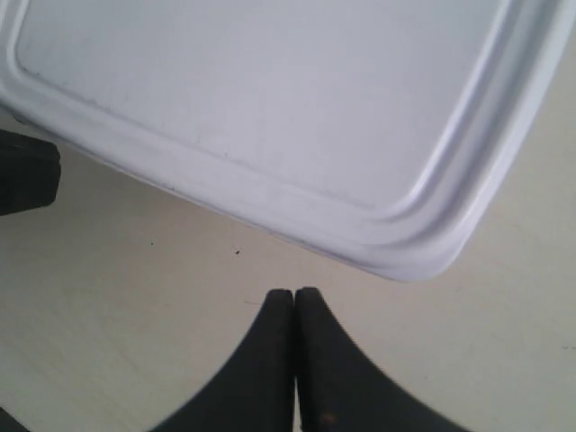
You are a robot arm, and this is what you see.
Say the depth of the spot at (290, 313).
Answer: 10.1 centimetres
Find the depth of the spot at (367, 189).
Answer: 12.2 centimetres
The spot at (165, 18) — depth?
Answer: 14.7 centimetres
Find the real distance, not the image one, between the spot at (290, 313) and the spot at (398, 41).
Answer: 8.1 centimetres
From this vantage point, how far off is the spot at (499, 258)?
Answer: 16.6 centimetres
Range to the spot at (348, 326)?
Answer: 18.2 centimetres
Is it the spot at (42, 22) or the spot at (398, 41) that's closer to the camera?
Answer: The spot at (398, 41)
